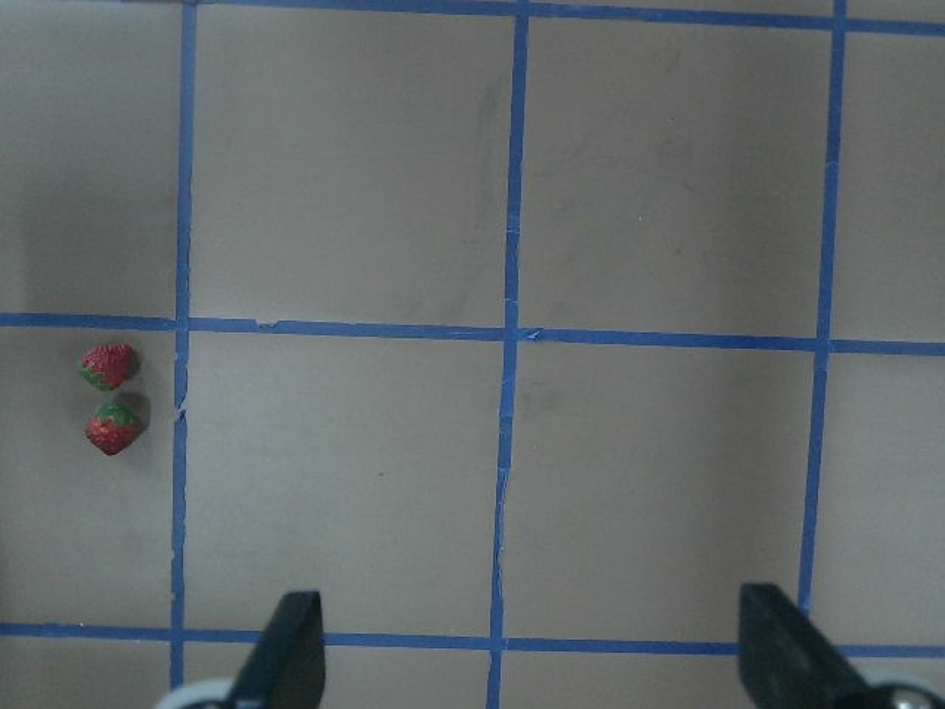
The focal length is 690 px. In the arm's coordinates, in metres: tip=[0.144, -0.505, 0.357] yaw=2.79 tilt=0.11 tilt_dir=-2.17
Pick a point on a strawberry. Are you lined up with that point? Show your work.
Strawberry: at (107, 365)
Going straight down, the gripper lands at: (483, 437)
Offset right in the picture ≈ -0.264 m
Offset up in the picture ≈ 0.059 m
Picture right, in the arm's axes = (cos(yaw), sin(yaw)) = (cos(2.79), sin(2.79)) = (-0.939, 0.344)
Picture up, in the arm's axes = (-sin(yaw), cos(yaw)) = (-0.344, -0.939)
Move = offset right · picture right + offset up · picture up = -0.264 · (-0.939, 0.344) + 0.059 · (-0.344, -0.939) = (0.228, -0.146) m
Target = tip + move = (0.144, -0.505) + (0.228, -0.146) = (0.372, -0.651) m
Length of the move = √(0.228² + (-0.146)²) = 0.271 m
Lined up (within 0.02 m)? 0.271 ≥ 0.02, so no
